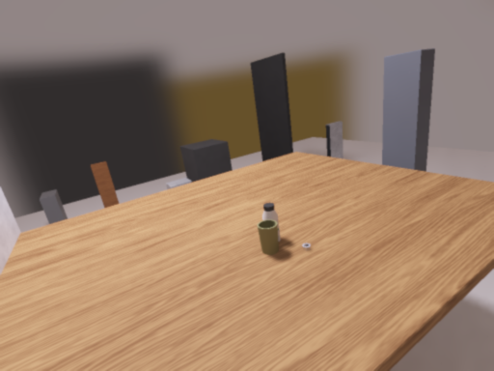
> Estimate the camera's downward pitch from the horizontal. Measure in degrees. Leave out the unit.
19
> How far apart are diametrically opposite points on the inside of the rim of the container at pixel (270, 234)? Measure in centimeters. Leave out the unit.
4
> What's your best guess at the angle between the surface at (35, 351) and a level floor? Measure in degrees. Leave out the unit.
0
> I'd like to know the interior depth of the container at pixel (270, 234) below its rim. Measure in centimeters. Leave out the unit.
7
